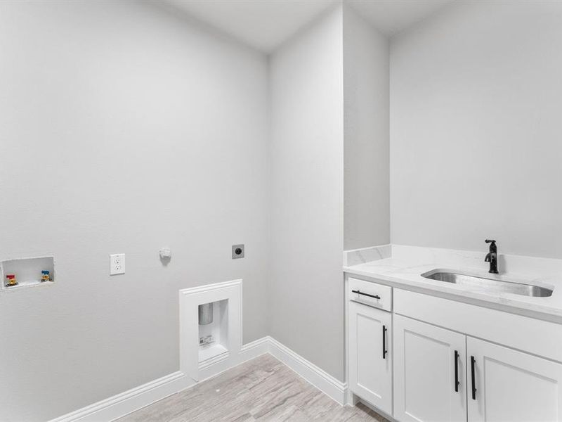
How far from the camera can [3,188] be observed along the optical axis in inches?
57.2

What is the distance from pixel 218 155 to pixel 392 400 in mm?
2027

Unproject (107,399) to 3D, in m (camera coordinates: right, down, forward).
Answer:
(-1.06, 1.16, 1.73)

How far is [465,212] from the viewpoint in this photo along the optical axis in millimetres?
1818

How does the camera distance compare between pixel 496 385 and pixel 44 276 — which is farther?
pixel 44 276

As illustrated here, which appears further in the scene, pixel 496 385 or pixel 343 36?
pixel 343 36

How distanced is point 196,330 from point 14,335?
0.99 meters

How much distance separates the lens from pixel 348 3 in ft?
6.16

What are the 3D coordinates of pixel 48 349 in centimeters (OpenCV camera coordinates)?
(-128, 76, 156)

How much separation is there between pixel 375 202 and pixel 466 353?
1115 millimetres

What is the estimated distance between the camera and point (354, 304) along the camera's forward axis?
5.90ft

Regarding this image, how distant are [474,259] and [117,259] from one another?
2302 mm

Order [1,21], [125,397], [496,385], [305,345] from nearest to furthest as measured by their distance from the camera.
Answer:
1. [496,385]
2. [1,21]
3. [125,397]
4. [305,345]

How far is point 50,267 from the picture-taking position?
1.58 m

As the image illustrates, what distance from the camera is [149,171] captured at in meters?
1.90

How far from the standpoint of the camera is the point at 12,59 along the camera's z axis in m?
1.47

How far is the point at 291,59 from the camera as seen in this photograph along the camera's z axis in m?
2.29

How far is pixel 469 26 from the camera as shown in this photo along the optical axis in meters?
1.79

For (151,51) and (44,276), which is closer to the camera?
(44,276)

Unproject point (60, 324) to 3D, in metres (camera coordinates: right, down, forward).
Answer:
(-1.24, 0.64, 1.59)

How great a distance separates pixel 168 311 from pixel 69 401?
0.67 m

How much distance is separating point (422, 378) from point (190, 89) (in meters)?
2.38

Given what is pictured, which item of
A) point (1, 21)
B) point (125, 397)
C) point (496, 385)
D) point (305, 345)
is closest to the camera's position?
point (496, 385)
